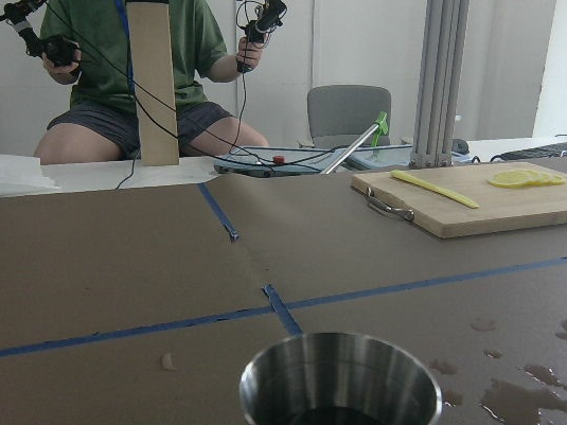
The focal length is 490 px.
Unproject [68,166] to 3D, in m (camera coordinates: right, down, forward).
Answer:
(-0.561, -0.118, 1.318)

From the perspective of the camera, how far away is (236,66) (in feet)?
5.114

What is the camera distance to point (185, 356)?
0.329 metres

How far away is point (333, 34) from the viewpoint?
274.7 cm

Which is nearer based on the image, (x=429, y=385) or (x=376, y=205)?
(x=429, y=385)

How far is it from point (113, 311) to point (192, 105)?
1.391 metres

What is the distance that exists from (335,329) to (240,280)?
114mm

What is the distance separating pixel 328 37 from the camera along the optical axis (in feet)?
9.003

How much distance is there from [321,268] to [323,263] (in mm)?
12

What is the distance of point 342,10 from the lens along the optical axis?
272.2 cm

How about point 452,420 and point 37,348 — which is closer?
point 452,420

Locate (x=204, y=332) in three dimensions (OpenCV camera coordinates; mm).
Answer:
(-58, 87, 357)

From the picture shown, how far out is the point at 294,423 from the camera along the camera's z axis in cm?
13.6

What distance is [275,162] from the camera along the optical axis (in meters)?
1.193

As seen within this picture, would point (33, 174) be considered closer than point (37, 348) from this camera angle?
No

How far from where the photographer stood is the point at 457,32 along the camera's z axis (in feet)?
2.551

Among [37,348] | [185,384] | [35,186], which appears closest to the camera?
[185,384]

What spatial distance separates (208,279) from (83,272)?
0.117m

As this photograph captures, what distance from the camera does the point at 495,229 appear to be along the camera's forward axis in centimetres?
54.5

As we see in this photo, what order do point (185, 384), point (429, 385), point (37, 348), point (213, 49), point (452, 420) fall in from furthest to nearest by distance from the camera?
point (213, 49) > point (37, 348) > point (185, 384) > point (452, 420) > point (429, 385)

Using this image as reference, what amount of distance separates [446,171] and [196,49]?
49.86 inches

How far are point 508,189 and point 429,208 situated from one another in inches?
6.27

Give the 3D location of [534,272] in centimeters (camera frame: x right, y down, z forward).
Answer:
(23.4, 5.6, 44.9)
